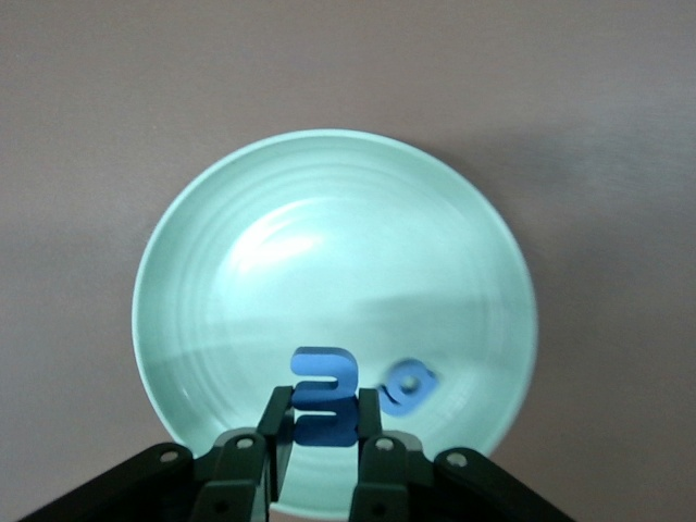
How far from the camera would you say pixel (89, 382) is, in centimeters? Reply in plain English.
The camera sees pixel (89, 382) at a depth of 24.7 cm.

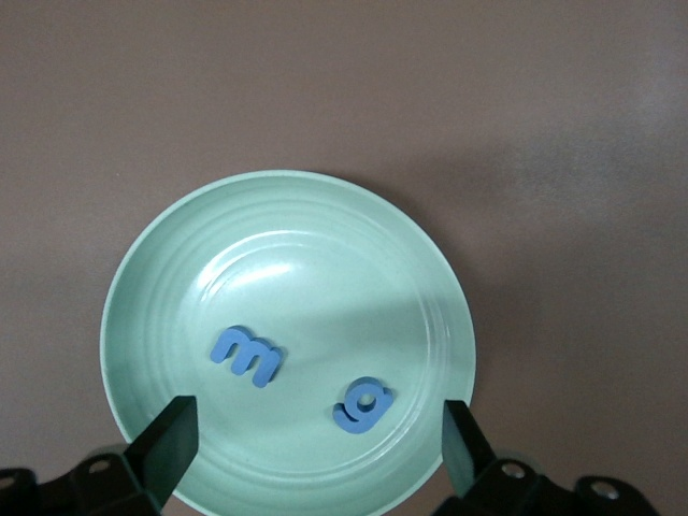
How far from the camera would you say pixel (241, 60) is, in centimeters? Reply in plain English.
The camera sees pixel (241, 60) at a depth of 23.0 cm.

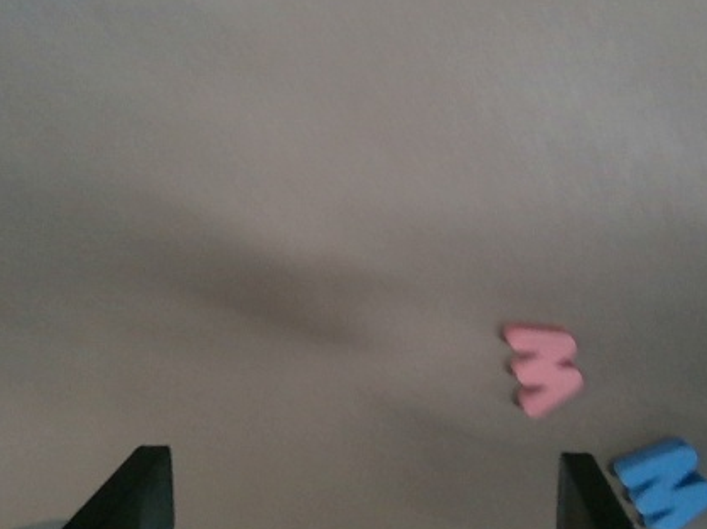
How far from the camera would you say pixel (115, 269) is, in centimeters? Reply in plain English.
The camera sees pixel (115, 269) at a depth of 23.5 cm.

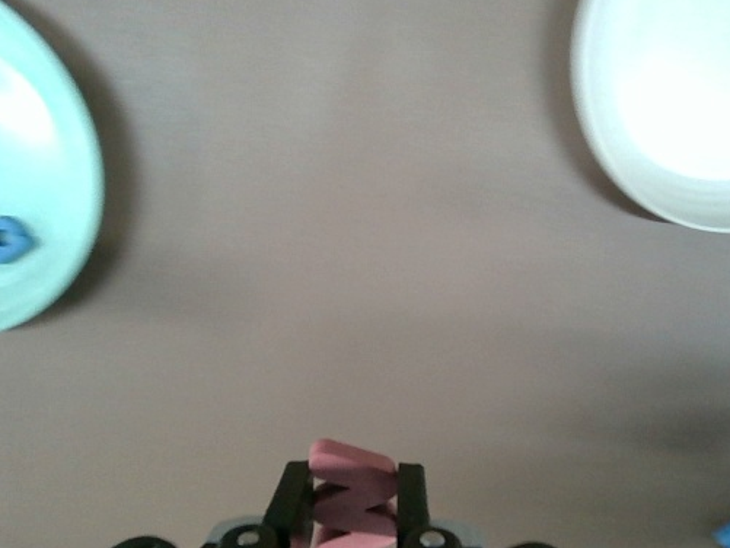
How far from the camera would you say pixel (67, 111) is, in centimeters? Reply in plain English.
The camera sees pixel (67, 111) at a depth of 31.9 cm.

